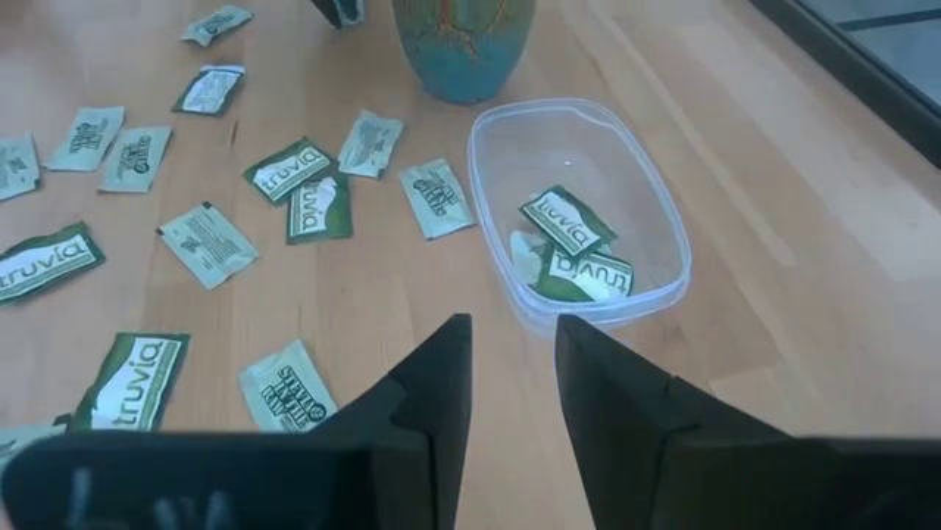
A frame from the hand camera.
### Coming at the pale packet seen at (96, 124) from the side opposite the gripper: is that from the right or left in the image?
left

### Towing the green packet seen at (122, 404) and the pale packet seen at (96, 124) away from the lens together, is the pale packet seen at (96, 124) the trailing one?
no

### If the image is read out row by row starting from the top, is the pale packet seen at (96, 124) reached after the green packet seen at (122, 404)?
no

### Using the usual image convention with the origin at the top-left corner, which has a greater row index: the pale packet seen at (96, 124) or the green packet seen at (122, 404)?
the green packet

